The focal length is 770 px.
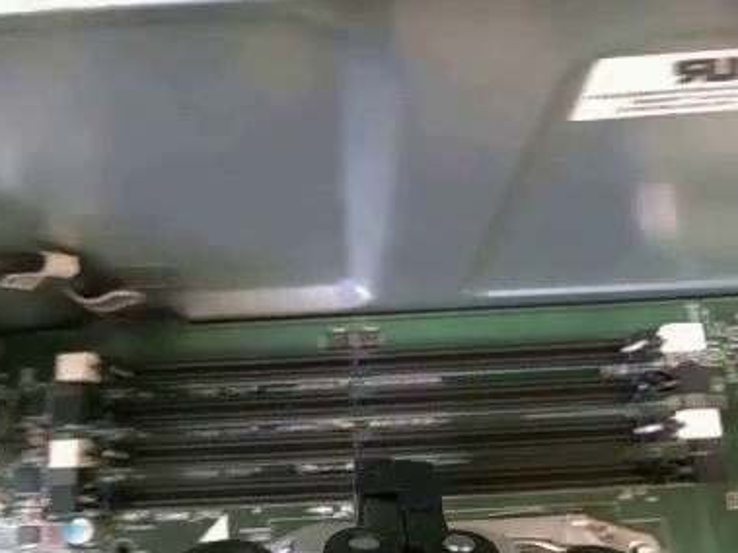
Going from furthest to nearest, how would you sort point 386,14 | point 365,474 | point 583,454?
point 583,454, point 365,474, point 386,14

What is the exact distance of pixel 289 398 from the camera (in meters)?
0.197

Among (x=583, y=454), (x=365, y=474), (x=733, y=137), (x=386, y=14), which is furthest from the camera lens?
(x=583, y=454)

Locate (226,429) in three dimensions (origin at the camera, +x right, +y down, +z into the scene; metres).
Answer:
(-0.036, 0.039, 0.195)

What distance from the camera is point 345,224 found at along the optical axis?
152 millimetres

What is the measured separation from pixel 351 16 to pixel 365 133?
32mm

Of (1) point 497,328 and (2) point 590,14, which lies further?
(1) point 497,328

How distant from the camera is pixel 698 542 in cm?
19.1

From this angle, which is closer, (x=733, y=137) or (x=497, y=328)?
(x=733, y=137)

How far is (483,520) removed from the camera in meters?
0.190

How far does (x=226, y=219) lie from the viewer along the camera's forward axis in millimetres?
148

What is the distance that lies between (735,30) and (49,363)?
6.91 inches

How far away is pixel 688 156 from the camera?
12.4 centimetres

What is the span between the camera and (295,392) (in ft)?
0.648

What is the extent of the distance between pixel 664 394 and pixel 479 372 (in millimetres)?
44

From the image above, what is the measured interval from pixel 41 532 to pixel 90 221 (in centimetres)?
9.1

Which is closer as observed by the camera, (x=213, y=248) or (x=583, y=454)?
(x=213, y=248)

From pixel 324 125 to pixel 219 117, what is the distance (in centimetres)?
1.5

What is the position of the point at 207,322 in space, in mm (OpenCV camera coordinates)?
(-43, 12, 204)

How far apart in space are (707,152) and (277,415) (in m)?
0.119

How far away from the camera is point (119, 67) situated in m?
0.093

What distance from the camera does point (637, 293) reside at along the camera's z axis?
0.203 m

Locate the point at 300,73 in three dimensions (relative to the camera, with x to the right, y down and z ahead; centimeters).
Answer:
(-0.9, -2.6, 9.7)
